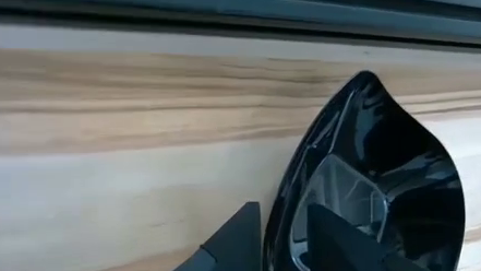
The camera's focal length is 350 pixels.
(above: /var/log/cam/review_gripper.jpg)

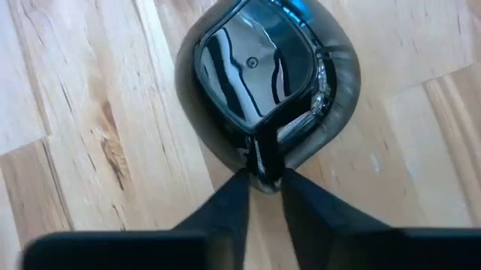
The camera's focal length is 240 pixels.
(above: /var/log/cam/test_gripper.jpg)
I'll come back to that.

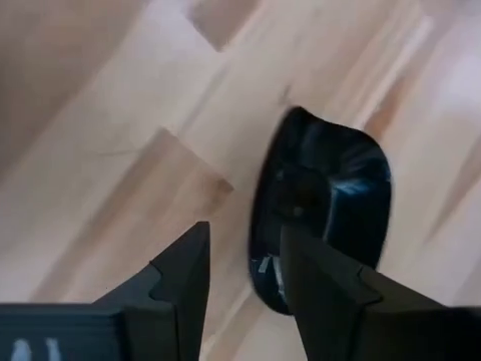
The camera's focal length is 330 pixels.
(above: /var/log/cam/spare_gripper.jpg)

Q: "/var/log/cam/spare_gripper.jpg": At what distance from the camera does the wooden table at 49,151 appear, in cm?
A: 11.3 cm
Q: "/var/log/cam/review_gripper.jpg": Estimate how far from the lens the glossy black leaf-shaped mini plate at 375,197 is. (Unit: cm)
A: 13.5 cm
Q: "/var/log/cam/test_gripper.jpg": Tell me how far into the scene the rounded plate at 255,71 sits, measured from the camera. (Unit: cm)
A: 9.5 cm
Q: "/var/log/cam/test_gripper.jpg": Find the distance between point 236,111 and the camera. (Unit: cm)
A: 9.7 cm
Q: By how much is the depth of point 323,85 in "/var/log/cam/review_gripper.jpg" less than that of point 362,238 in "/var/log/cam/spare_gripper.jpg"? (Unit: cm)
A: 3.0 cm
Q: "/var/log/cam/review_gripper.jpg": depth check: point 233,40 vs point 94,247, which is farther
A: point 233,40
